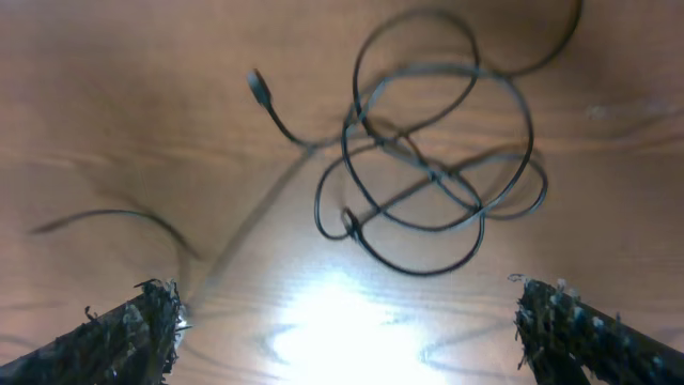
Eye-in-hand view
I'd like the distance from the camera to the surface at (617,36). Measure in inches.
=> 13.9
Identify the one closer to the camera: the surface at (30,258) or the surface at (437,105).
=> surface at (437,105)
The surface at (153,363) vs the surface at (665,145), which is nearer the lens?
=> surface at (153,363)
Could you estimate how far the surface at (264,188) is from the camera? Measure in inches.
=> 16.2
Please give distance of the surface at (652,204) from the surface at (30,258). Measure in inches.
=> 29.4
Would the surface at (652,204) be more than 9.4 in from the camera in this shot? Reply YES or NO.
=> YES
